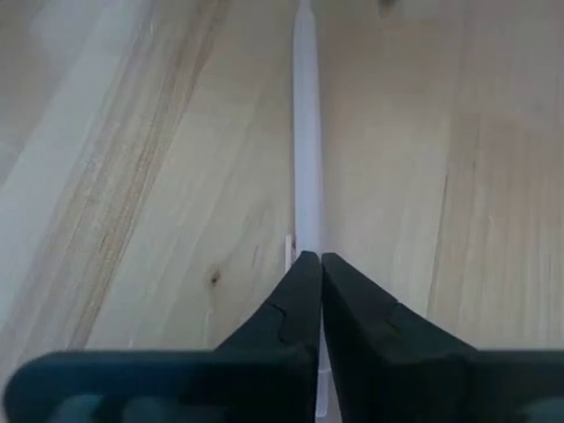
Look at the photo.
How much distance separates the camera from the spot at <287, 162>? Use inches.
4.7in
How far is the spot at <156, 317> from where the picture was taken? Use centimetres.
10.4cm
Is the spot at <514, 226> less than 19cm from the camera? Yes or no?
yes
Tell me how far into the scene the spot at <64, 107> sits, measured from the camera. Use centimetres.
12.4cm
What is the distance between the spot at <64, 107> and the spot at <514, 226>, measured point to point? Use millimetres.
149mm
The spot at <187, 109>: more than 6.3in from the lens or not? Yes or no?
no
